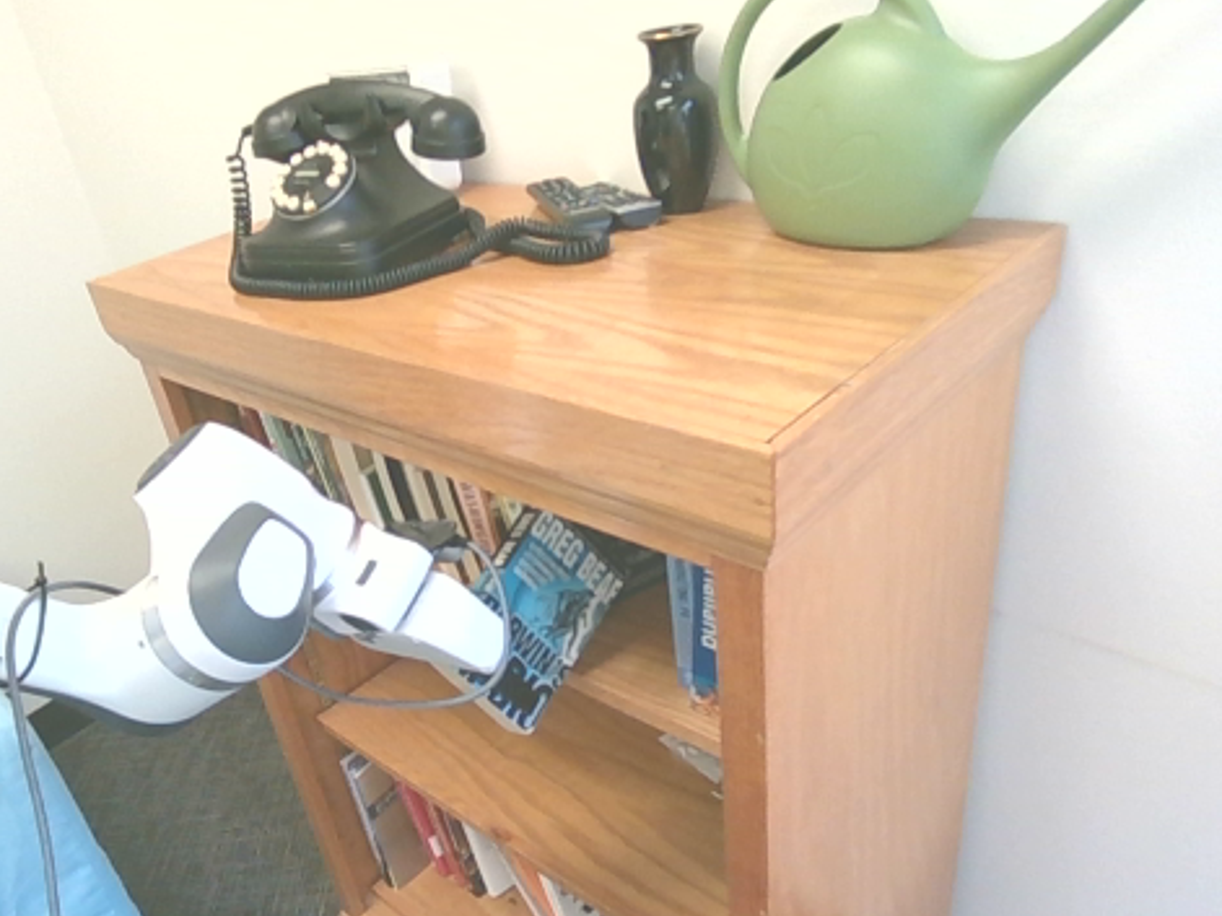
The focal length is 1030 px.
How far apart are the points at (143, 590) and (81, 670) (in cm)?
6.8
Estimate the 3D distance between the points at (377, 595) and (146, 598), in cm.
14.7
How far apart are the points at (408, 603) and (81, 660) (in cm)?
21.2
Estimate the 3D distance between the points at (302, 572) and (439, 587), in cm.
9.9
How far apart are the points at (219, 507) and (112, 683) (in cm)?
13.3
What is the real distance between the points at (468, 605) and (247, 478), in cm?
17.0
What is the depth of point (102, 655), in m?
0.66
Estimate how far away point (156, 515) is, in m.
0.65
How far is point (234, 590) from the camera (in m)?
0.61
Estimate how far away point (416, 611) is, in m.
0.70
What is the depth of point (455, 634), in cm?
70.3
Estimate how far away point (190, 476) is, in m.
0.65
